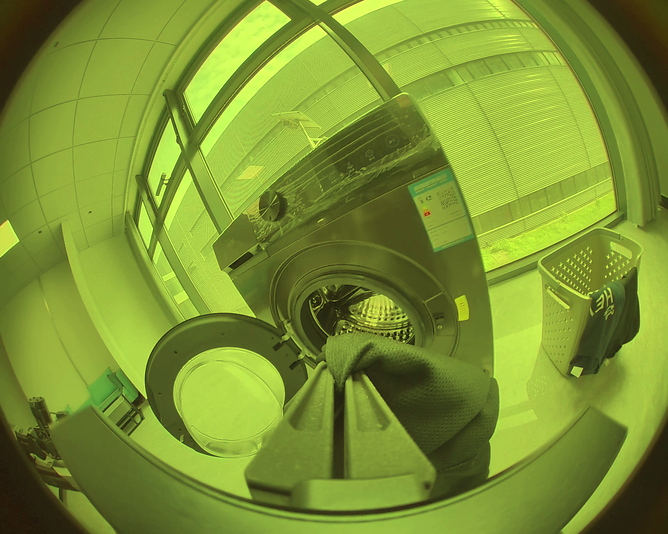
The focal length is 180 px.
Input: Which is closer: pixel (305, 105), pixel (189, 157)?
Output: pixel (305, 105)
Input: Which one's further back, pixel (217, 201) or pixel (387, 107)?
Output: pixel (217, 201)
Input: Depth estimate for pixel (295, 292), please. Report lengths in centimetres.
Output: 41.7
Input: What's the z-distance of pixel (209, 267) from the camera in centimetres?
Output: 177.7
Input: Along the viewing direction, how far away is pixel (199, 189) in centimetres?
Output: 122.1
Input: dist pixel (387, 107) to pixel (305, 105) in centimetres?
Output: 103.3
